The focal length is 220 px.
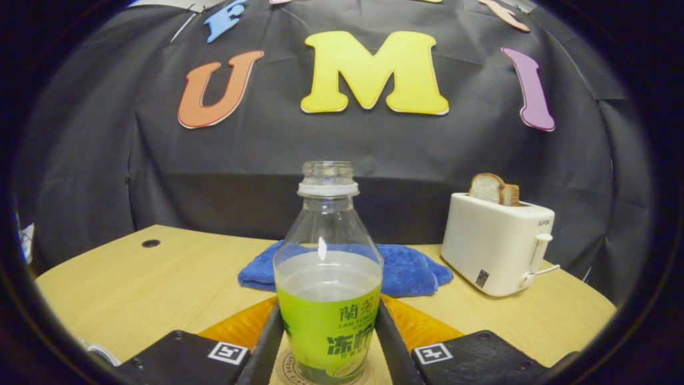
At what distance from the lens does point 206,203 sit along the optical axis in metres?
0.567

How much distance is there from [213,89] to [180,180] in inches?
14.72

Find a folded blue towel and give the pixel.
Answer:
(411, 268)

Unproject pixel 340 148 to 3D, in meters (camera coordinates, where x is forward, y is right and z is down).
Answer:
(0.493, -0.003, -0.119)

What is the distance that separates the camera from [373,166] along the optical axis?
0.482 metres

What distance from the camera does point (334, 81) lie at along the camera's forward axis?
481mm

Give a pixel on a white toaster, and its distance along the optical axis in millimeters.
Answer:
[497, 241], 261 millimeters

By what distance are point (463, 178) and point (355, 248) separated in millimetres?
452

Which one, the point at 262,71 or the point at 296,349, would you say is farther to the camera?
the point at 262,71

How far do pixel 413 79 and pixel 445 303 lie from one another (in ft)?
1.780

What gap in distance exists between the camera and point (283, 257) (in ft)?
0.345

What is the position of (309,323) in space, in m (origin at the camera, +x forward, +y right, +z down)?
(0.091, -0.016, 0.077)

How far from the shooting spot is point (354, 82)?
472 mm

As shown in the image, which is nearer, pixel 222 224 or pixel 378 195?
pixel 378 195

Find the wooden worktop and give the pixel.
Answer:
[157, 284]

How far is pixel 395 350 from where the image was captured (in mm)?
70

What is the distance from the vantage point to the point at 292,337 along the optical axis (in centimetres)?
10.1

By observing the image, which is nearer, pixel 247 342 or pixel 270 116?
pixel 247 342

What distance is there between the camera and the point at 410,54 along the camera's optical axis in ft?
1.414

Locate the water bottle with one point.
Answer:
(328, 279)

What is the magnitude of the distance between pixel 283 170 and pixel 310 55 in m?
0.391
